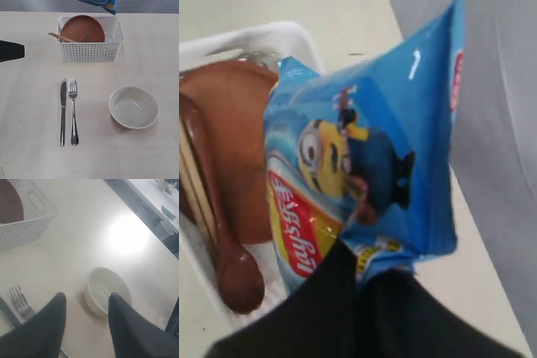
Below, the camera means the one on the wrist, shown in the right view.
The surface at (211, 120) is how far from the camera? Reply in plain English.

The surface at (211, 120) has a depth from the camera of 0.275m.

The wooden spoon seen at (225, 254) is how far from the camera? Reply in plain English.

The wooden spoon seen at (225, 254) has a depth from the camera of 0.282m.

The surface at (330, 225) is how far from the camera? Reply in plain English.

The surface at (330, 225) has a depth from the camera of 0.112m.

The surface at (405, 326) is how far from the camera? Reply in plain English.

The surface at (405, 326) has a depth from the camera of 0.067m.

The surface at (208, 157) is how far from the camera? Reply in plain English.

The surface at (208, 157) has a depth from the camera of 0.274m.

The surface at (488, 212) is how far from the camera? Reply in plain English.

The surface at (488, 212) has a depth from the camera of 0.799m.

